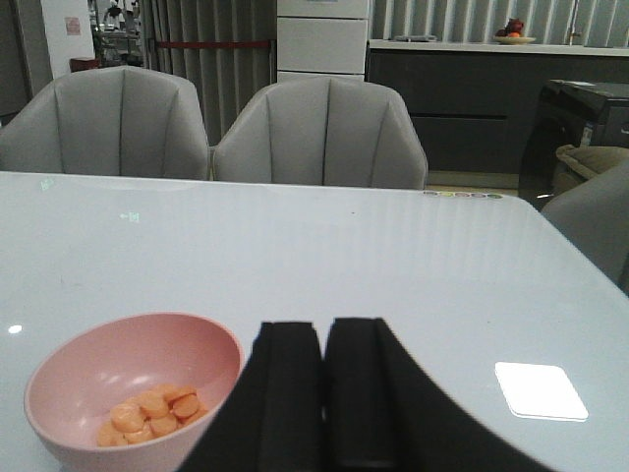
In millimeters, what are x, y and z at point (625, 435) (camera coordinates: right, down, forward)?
(230, 154, 356)

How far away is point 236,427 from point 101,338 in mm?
313

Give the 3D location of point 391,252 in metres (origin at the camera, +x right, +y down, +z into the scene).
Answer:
(0.105, 0.036, 0.632)

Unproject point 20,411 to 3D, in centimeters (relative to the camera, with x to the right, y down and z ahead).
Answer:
(-21.4, 13.7, 35.8)

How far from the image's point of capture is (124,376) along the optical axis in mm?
366

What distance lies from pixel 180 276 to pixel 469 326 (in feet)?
1.042

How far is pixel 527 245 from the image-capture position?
0.665 meters

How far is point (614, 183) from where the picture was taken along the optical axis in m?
0.724

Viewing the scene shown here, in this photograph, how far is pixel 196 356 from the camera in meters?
0.376

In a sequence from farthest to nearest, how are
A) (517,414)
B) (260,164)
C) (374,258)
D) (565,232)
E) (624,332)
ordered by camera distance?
(260,164) > (565,232) > (374,258) > (624,332) > (517,414)

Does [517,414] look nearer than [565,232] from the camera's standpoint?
Yes

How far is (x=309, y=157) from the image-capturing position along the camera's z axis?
1163 mm

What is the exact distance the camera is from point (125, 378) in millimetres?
366

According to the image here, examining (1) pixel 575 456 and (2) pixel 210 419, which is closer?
(2) pixel 210 419

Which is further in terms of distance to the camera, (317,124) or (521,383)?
(317,124)

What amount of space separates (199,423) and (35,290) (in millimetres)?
334

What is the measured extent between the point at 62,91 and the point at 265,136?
0.491 m

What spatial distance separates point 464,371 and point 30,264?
495 millimetres

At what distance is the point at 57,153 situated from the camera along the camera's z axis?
1.153 m

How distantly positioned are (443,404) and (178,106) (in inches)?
44.97

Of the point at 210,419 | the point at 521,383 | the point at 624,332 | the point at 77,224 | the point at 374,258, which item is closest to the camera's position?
the point at 210,419

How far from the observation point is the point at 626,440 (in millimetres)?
352

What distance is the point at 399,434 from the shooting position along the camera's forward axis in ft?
0.269
